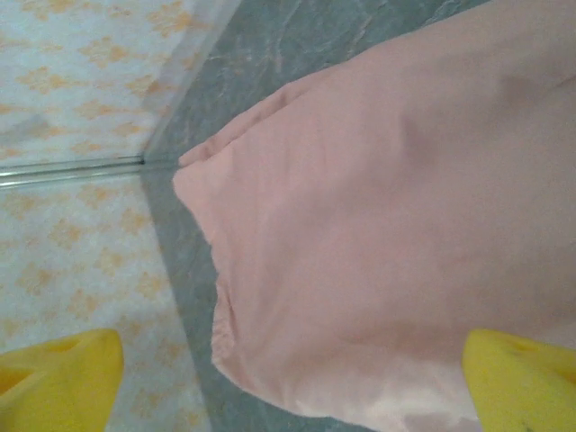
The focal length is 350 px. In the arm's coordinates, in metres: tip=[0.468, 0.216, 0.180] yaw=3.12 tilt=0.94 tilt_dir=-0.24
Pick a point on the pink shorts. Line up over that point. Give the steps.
Pink shorts: at (386, 224)
Going straight down, the gripper lands at: (514, 239)
Gap right in the picture: about -0.076 m
Gap up in the picture: about -0.012 m, after correcting for the viewing angle (in raw pixels, the point is above the landing spot)
Picture right, in the arm's axes = (cos(yaw), sin(yaw)) = (cos(3.12), sin(3.12)) = (-1.000, 0.022)
Picture up, in the arm's axes = (-sin(yaw), cos(yaw)) = (-0.022, -1.000)
Move = gap right * picture right + gap up * picture up = -0.076 * (-1.000, 0.022) + (-0.012) * (-0.022, -1.000) = (0.076, 0.010) m
Target = tip + move = (0.468, 0.216) + (0.076, 0.010) = (0.544, 0.226) m
Length of the move = sqrt(0.076^2 + 0.010^2) = 0.077 m
Lined up before moving (within 0.02 m)? 0.077 >= 0.02, so no
